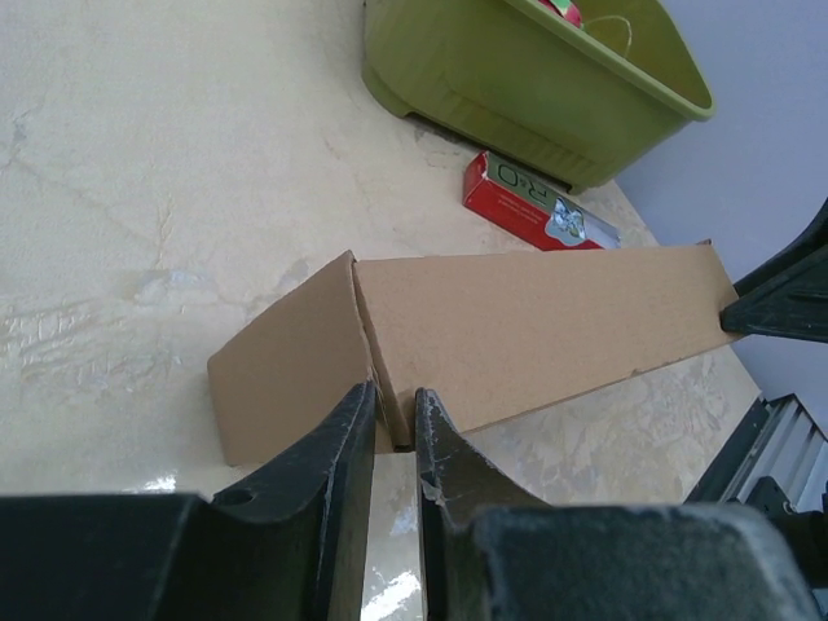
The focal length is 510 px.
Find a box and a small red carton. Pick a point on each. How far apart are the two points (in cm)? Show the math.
Box: at (515, 333), depth: about 18.5 cm
Small red carton: at (501, 190), depth: about 49.1 cm
Gap across the image: about 13.4 cm
Depth gap = 49.1 - 18.5 = 30.6 cm
Total distance = sqrt(gap across the image^2 + depth gap^2) = sqrt(13.4^2 + 30.6^2) = 33.4 cm
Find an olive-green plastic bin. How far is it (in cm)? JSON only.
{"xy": [562, 97], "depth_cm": 48.9}
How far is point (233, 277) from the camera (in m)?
0.342
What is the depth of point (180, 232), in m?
0.337
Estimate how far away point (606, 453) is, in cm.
45.2
